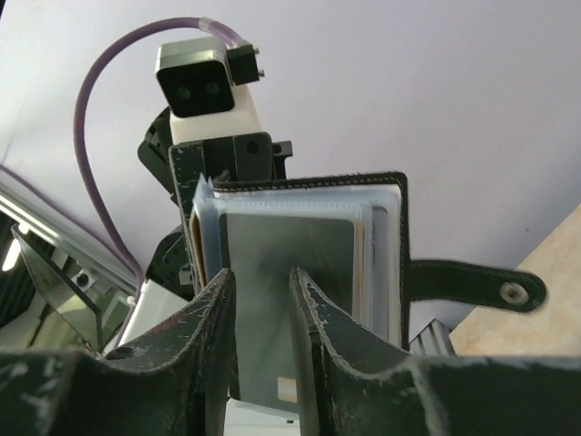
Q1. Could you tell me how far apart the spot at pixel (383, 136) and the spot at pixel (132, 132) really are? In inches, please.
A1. 16.7 in

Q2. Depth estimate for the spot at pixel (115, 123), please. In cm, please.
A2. 67.4 cm

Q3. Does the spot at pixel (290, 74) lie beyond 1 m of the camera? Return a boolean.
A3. false

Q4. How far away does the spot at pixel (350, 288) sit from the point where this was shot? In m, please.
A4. 0.147 m

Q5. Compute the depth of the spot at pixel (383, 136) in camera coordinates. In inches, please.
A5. 24.3 in

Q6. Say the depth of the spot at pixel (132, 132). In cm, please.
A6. 67.4 cm

